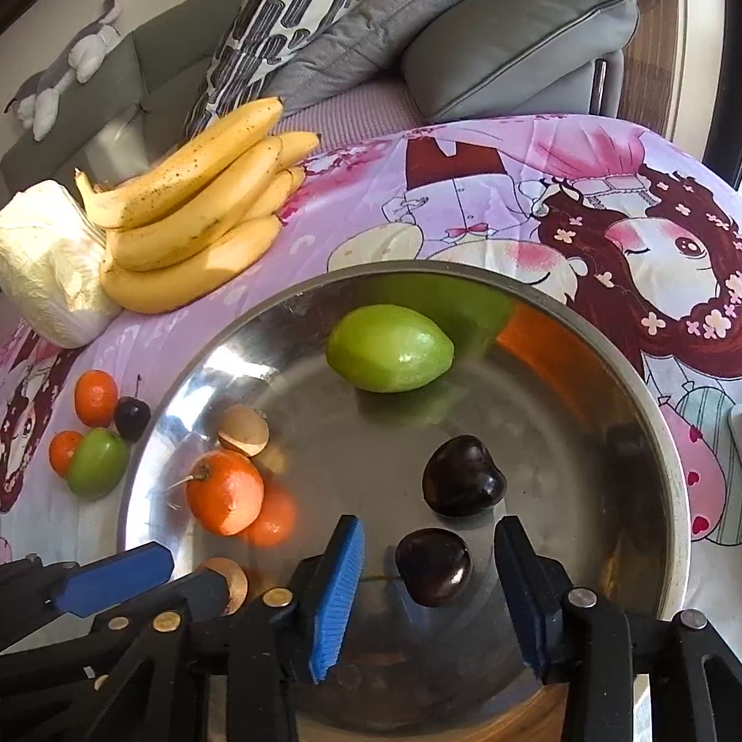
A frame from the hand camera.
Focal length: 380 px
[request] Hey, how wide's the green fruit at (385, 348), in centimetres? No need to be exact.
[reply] roughly 4 centimetres
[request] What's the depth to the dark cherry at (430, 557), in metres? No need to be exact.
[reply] Its depth is about 0.12 metres.
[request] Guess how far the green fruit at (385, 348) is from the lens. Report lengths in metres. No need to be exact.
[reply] It's about 0.15 metres away.
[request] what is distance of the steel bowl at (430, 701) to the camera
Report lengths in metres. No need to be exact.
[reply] The steel bowl at (430, 701) sits about 0.12 metres away.
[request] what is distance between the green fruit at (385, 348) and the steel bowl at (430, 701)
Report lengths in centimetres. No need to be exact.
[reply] About 14 centimetres, straight-line.
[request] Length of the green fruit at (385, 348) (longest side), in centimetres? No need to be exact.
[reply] 5 centimetres, roughly.
